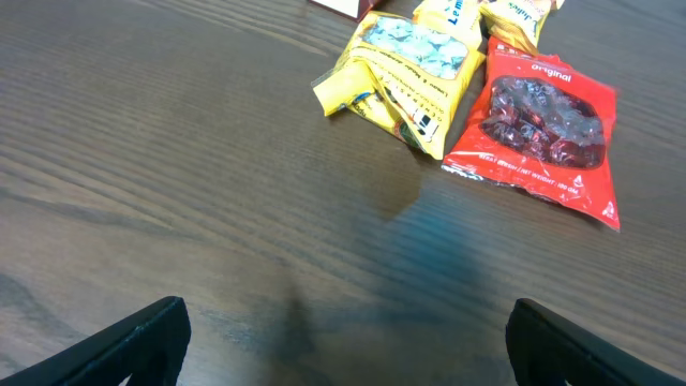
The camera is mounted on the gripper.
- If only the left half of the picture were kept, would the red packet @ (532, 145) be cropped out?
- Yes.
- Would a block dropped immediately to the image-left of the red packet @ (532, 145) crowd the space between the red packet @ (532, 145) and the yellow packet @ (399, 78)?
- Yes.
